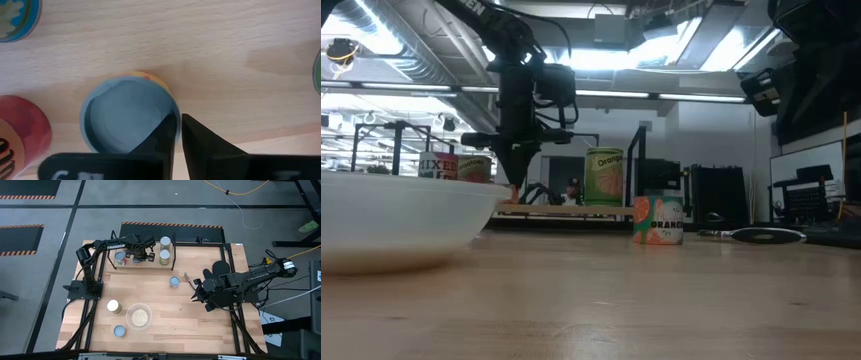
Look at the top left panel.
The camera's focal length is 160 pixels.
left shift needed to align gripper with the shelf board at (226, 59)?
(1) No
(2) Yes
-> (1) No
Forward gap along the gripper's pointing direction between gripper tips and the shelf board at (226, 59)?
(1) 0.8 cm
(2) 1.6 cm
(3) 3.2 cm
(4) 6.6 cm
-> (3) 3.2 cm
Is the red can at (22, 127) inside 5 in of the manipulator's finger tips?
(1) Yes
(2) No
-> (1) Yes
